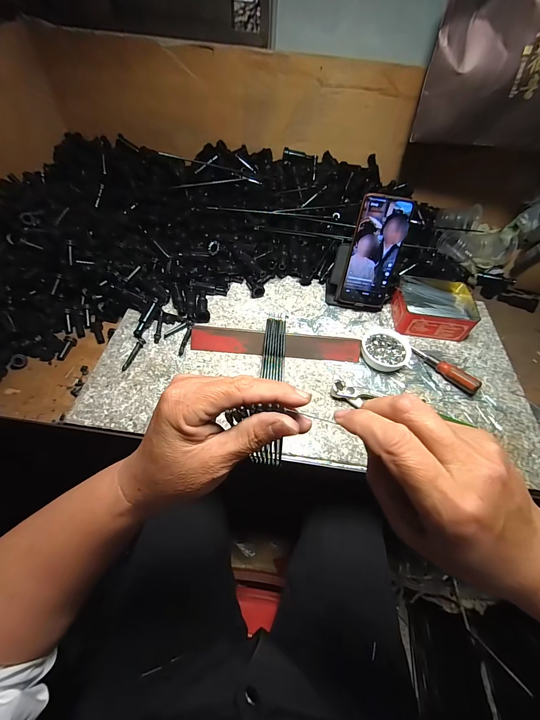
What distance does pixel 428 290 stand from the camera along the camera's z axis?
1.783ft

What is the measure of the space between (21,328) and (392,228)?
0.592 meters

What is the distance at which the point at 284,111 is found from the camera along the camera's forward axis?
587 millimetres

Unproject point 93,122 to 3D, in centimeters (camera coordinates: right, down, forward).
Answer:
(-39.4, -53.0, 66.8)

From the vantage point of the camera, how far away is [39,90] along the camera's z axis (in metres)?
0.588

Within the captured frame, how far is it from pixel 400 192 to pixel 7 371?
80.2cm

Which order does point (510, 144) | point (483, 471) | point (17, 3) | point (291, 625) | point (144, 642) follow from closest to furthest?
point (483, 471) < point (144, 642) < point (291, 625) < point (510, 144) < point (17, 3)

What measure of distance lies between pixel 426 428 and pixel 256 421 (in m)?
0.090

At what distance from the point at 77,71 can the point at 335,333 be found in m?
0.731

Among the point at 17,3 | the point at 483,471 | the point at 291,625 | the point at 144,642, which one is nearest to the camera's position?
the point at 483,471

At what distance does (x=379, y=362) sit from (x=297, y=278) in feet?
0.782

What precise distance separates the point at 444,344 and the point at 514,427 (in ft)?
0.512

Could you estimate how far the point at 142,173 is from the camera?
2.068 ft

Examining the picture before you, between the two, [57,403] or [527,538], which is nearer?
[527,538]

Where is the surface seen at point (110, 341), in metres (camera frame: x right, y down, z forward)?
(-0.248, -0.029, 0.468)

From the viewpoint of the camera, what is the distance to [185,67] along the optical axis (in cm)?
56.3

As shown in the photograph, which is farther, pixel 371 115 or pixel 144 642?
pixel 371 115

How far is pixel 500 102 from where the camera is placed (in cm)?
47.3

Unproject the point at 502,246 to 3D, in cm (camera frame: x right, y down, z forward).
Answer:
(51.3, -25.2, 66.3)

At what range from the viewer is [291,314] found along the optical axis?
52.9 cm

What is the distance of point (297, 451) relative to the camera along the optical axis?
379 millimetres

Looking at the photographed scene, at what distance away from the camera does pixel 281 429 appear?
166mm
